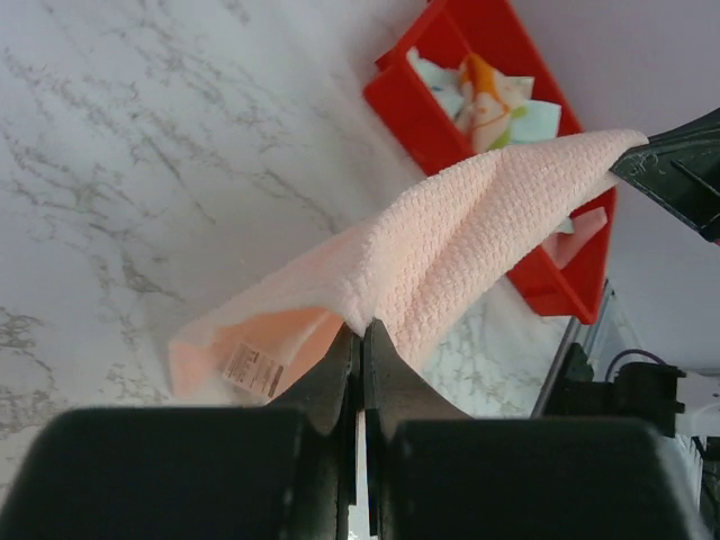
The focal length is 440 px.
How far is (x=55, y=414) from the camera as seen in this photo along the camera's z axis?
261mm

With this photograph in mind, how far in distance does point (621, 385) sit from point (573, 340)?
14.3 centimetres

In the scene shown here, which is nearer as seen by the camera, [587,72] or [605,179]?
[605,179]

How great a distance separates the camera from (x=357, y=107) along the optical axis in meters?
0.477

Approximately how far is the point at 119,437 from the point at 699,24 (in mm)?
766

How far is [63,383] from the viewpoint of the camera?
0.266m

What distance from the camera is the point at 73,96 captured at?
298mm

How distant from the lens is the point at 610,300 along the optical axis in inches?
32.56

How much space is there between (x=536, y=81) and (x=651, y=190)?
0.460 m

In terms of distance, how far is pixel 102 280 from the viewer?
0.952 ft

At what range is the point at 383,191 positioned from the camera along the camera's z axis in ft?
1.573

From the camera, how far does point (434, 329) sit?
0.177 meters

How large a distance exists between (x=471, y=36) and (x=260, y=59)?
0.380 meters

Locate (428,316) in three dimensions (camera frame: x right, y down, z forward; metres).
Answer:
(0.024, 0.018, 0.176)

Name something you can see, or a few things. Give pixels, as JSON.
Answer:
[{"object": "small label", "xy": [249, 366]}]

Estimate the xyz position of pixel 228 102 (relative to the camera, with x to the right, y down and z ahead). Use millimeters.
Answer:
(-118, -145, 376)

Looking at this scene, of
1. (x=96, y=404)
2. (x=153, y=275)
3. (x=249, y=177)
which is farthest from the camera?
(x=249, y=177)

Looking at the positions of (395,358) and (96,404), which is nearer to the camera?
(395,358)
